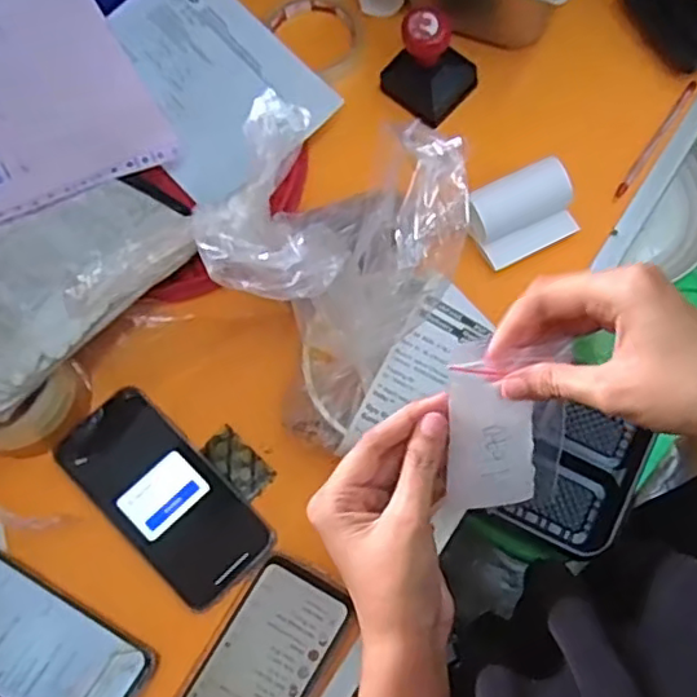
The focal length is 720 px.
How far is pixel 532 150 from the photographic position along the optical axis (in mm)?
729

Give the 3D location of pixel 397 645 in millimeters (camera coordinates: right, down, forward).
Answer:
(24, 140, 328)

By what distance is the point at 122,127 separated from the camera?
0.647m

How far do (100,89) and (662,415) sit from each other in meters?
0.556

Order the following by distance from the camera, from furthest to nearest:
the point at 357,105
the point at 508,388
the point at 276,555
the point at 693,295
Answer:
the point at 693,295 → the point at 357,105 → the point at 276,555 → the point at 508,388

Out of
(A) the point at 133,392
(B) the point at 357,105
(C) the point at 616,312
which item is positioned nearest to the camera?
(C) the point at 616,312

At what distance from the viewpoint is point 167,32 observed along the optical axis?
0.691 m

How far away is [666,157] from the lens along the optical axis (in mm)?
612

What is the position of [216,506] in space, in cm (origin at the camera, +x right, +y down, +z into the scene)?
(-9.6, 11.9, 54.8)

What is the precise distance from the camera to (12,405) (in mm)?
525

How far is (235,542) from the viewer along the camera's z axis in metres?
0.539

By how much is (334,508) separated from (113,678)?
0.882 ft

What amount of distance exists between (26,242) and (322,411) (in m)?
0.265

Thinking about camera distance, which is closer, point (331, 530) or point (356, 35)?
point (331, 530)

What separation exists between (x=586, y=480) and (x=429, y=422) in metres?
0.348

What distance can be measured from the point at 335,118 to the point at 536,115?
0.687 feet

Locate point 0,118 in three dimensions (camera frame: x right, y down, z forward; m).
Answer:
(-0.277, -0.184, 0.657)

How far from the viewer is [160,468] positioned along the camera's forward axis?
564 mm

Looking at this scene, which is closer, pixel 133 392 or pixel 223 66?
pixel 133 392

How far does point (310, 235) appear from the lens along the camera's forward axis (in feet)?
1.710

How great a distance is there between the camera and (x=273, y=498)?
1.796 ft

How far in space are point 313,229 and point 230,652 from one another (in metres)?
0.303

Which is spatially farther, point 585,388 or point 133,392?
point 133,392
